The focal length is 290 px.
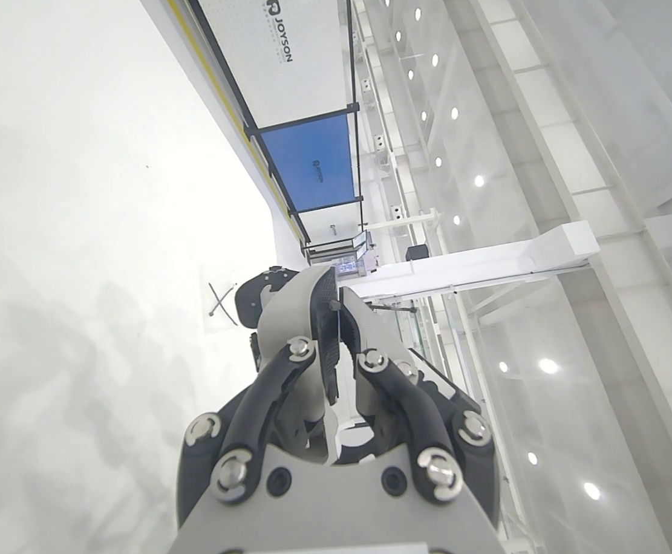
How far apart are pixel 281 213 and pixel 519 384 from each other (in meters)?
3.88

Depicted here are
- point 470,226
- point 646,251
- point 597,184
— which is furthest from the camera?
point 470,226

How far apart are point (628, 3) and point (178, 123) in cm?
389.6

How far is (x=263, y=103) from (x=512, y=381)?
14.537ft

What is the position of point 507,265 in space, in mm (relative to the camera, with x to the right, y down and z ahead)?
(1852, -121, 2969)

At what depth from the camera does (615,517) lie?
7.425ft

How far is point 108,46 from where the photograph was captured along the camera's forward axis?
0.26m

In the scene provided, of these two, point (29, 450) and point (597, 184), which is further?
point (597, 184)

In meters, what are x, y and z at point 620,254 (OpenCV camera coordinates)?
(2.523, -0.201, 2.387)

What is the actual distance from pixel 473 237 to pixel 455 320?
147.4cm

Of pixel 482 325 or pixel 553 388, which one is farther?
pixel 482 325

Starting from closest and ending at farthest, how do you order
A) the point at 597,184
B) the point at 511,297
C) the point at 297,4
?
the point at 297,4 → the point at 597,184 → the point at 511,297

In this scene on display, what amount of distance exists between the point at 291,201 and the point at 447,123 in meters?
2.96

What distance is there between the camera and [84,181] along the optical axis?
0.22 metres

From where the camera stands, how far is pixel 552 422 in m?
3.06

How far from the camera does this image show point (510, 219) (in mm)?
3539

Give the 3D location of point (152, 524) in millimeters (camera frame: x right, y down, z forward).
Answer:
(-151, 202, 210)

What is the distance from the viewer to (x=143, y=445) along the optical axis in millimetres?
222

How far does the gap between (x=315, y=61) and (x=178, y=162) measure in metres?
2.27

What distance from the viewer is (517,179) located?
10.901 feet

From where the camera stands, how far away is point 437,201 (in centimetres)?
508.0

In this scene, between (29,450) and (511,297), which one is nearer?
(29,450)

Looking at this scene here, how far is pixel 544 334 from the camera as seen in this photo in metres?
3.18
